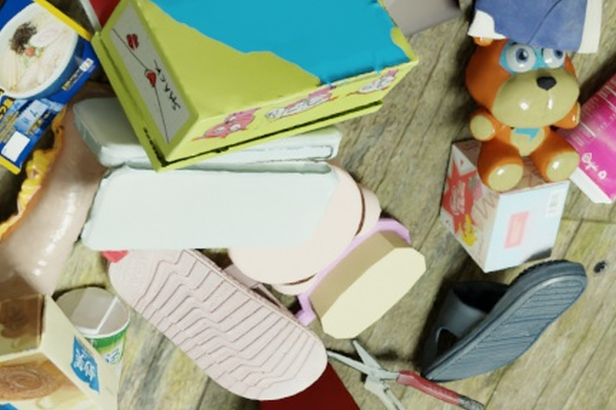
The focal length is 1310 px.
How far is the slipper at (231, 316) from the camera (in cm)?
121.8
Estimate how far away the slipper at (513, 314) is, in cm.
135.5
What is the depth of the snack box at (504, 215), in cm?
126.4
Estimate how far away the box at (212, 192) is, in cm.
104.4
